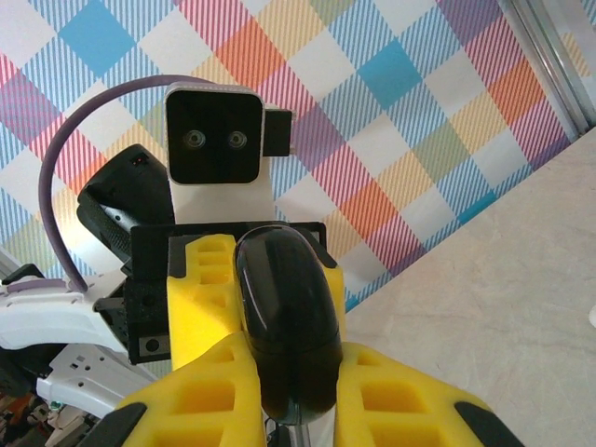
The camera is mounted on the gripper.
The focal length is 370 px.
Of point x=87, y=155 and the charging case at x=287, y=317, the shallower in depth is the charging case at x=287, y=317.
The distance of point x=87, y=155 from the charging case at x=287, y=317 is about 685 millimetres.
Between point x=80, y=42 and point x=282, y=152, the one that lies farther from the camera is point x=80, y=42.
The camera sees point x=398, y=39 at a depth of 631 millimetres.
